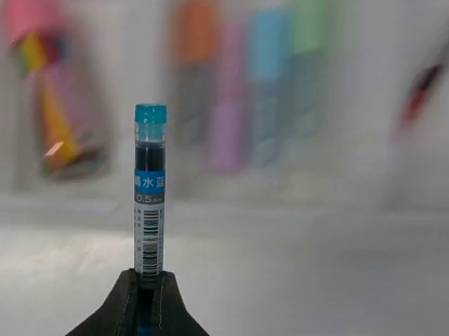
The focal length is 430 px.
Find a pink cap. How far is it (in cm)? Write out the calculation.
Pixel: (31, 9)
Endpoints: (2, 19), (61, 4)
Span in pixels = √((61 - 2)² + (19 - 4)²) = 61 px
Actual span ≈ 3.9 cm
Depth = focal length · actual span / span in pixels = 430 · 3.9 / 61 = 27.5 cm
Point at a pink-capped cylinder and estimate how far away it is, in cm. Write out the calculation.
Pixel: (226, 139)
Endpoints: (226, 22), (226, 172)
Span in pixels = 172 - 22 = 150 px
Actual span ≈ 10.0 cm
Depth = focal length · actual span / span in pixels = 430 · 10.0 / 150 = 28.7 cm
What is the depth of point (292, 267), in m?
0.288
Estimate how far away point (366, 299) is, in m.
0.281
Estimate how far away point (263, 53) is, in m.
0.273
